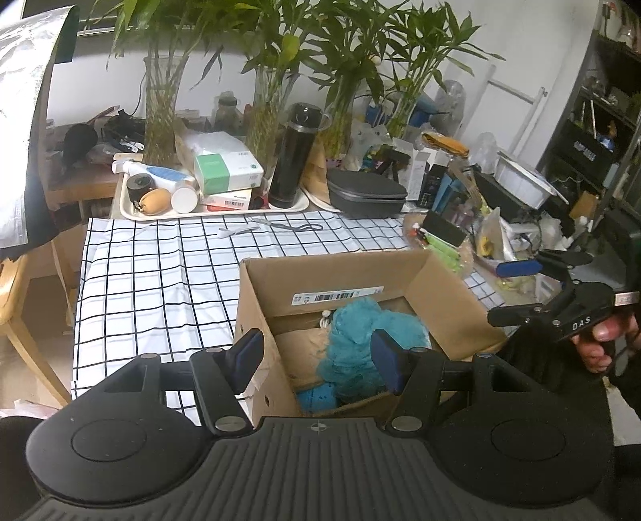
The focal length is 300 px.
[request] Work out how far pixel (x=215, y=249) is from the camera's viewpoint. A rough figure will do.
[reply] Approximately 50 cm.
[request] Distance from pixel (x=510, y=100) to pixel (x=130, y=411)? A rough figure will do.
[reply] Approximately 159 cm.
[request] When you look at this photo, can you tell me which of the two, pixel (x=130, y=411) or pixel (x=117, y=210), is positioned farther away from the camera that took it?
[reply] Pixel (x=117, y=210).
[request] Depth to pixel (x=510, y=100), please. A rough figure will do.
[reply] Approximately 102 cm.
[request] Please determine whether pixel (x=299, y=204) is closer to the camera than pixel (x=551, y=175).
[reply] Yep.
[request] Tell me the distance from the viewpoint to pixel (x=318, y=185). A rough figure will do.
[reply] Approximately 70 cm.
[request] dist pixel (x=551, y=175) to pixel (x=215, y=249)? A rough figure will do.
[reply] Approximately 149 cm.
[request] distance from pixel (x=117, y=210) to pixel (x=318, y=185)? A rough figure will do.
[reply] Approximately 46 cm.
